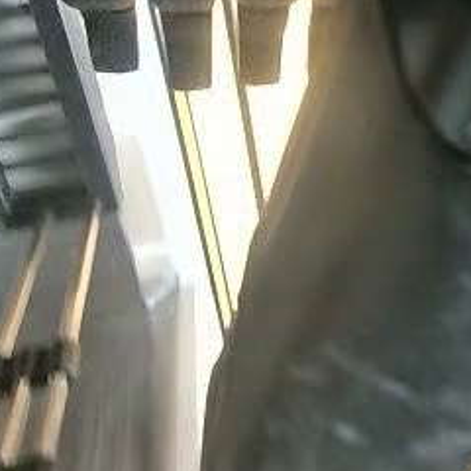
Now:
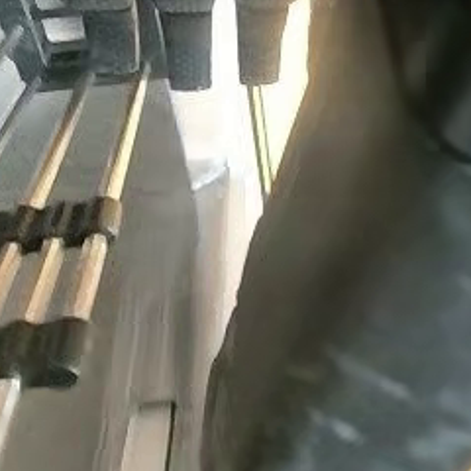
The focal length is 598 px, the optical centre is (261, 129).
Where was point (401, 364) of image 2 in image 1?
on the gripper
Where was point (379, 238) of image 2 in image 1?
on the gripper
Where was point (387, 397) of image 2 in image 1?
on the gripper
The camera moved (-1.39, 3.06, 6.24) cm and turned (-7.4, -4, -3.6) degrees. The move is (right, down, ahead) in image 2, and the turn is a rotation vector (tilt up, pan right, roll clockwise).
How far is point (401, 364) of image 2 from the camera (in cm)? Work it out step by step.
In image 1: it moves with the camera, so can't triangulate
Depth ≈ 5.7 cm
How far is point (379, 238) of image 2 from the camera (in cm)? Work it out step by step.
In image 1: it moves with the camera, so can't triangulate
Depth ≈ 5.2 cm
